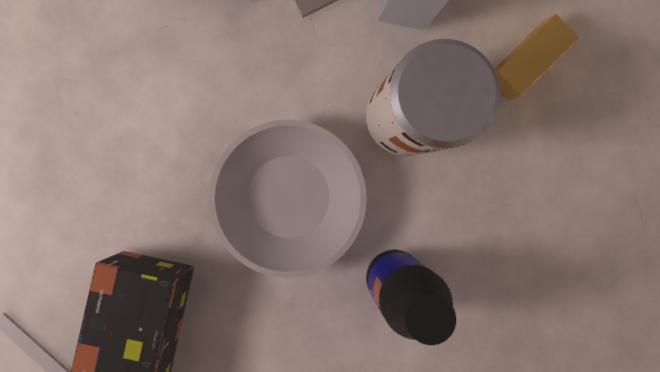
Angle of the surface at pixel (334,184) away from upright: 44°
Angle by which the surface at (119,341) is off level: 0°
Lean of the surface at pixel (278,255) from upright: 40°
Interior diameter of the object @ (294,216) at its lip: 0.112 metres
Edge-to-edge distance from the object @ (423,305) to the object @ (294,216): 0.027 metres
